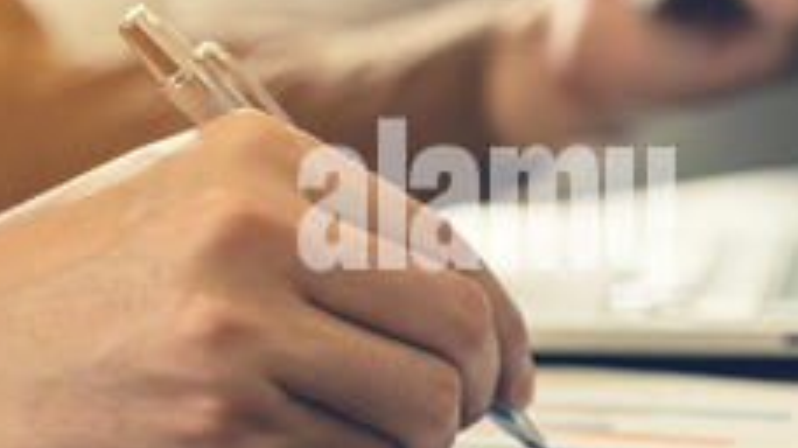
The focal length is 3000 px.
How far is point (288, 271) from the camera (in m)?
0.68
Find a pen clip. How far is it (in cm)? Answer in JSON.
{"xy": [239, 82], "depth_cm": 72.5}
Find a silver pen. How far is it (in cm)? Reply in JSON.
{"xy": [243, 92], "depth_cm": 72.4}
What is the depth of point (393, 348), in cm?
67.8
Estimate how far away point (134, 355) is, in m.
0.67
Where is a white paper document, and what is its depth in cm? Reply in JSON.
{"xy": [743, 439], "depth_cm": 73.1}
